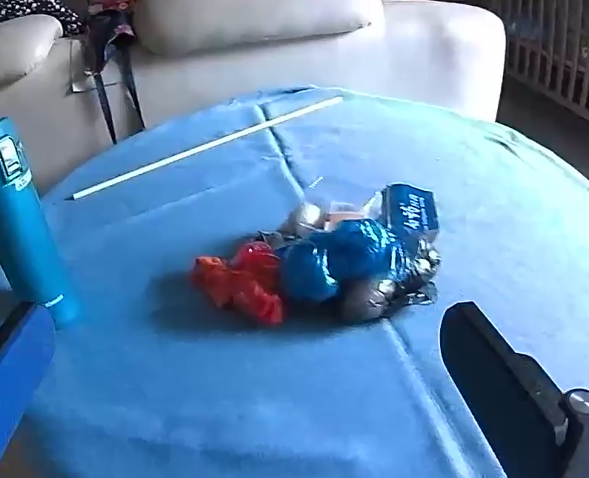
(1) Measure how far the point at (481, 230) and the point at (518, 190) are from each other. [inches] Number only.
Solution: 5.0
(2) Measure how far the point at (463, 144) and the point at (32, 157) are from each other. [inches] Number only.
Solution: 34.9
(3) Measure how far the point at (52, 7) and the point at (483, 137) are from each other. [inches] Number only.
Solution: 38.4
